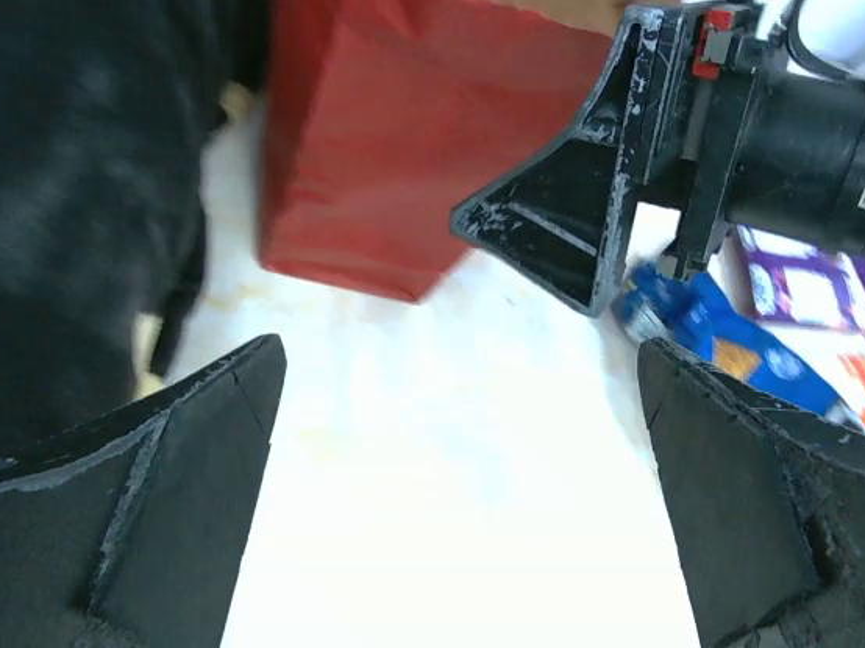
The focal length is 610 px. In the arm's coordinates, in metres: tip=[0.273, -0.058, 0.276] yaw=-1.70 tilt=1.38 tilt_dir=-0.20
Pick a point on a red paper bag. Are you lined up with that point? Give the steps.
Red paper bag: at (412, 86)
Where the gripper would land, going straight down: (305, 498)
Error right in the picture ~ -0.004 m
Error up in the picture ~ 0.133 m
Picture right, in the arm's axes = (cos(yaw), sin(yaw)) = (cos(-1.70), sin(-1.70)) = (-0.129, -0.992)
Picture up, in the arm's axes = (-sin(yaw), cos(yaw)) = (0.992, -0.129)
Move = error right * picture right + error up * picture up = -0.004 * (-0.129, -0.992) + 0.133 * (0.992, -0.129) = (0.132, -0.013) m
Target = tip + move = (0.273, -0.058) + (0.132, -0.013) = (0.405, -0.071) m
Distance to move = sqrt(0.132**2 + (-0.013)**2) = 0.133 m
Lined up (within 0.02 m)? 0.133 >= 0.02, so no
